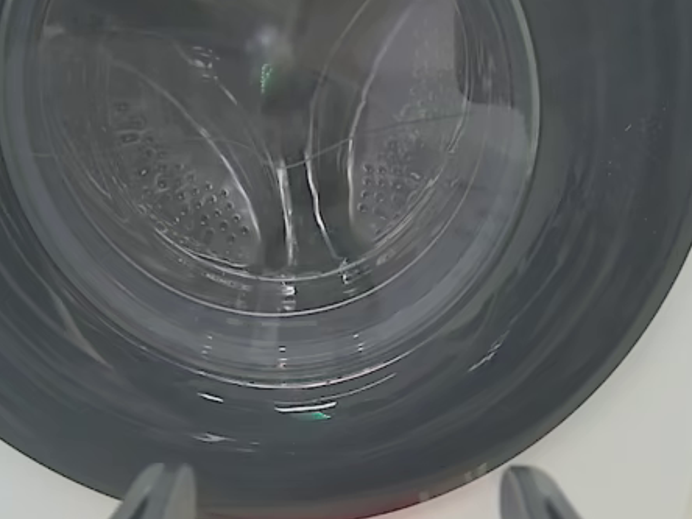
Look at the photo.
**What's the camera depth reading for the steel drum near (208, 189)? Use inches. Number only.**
19.1

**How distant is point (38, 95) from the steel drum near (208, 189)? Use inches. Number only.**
4.1

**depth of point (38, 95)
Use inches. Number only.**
17.5

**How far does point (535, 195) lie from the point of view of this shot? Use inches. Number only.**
17.5

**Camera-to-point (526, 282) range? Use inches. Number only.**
17.6

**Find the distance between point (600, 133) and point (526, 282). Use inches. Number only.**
3.6

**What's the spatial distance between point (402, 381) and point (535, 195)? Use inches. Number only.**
5.3

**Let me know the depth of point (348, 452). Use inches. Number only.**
18.3

